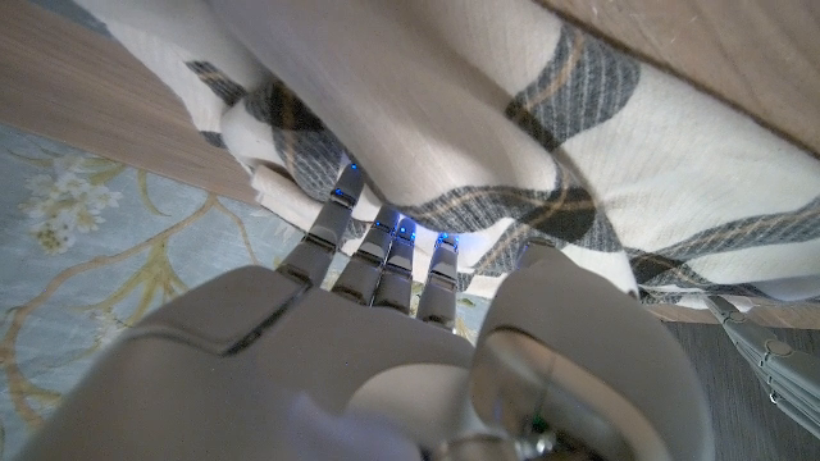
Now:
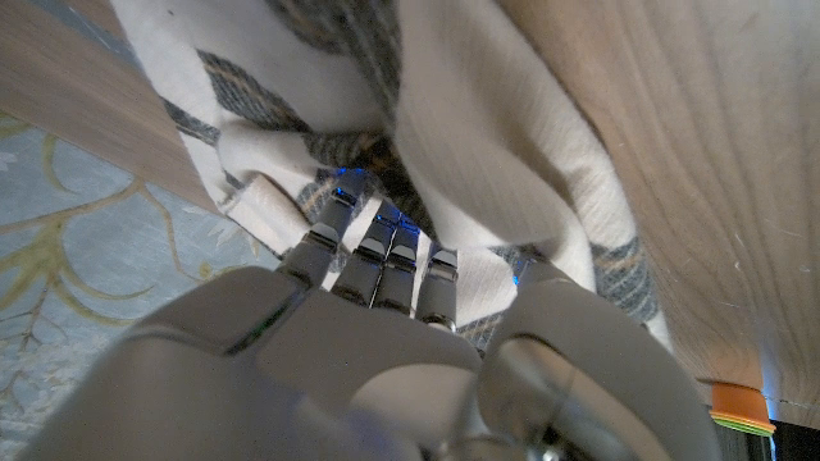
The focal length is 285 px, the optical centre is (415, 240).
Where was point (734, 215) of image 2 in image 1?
out of view
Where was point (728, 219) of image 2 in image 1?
out of view
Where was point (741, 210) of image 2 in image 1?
out of view
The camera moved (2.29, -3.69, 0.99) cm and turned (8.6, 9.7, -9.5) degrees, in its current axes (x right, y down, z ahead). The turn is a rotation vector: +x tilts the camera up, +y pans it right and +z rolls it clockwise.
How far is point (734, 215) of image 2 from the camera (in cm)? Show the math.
Same point in image 1: out of view, so can't triangulate
Depth ~ 13.9 cm
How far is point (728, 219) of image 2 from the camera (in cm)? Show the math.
Same point in image 1: out of view, so can't triangulate
Depth ~ 14.2 cm
